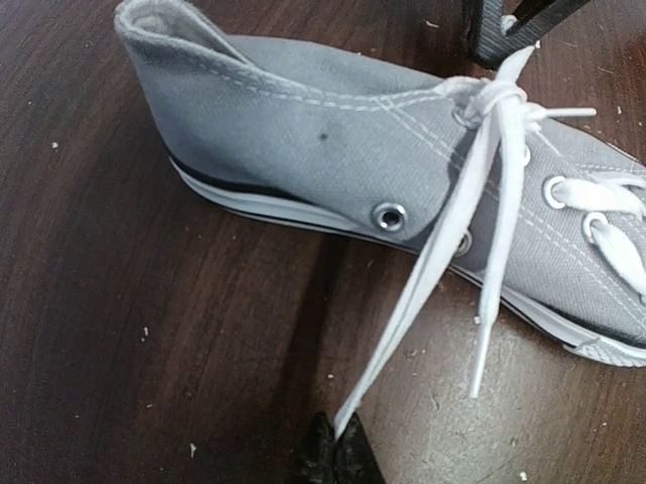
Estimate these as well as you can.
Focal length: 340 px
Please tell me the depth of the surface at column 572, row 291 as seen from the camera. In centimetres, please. About 8.0 cm.
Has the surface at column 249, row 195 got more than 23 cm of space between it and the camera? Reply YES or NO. NO.
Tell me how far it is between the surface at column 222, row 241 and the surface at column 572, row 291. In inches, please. About 4.6 in.
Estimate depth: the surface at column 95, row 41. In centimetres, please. About 14.5 cm.
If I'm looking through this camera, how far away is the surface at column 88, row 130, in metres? About 0.131 m.
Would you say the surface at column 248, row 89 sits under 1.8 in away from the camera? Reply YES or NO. NO.
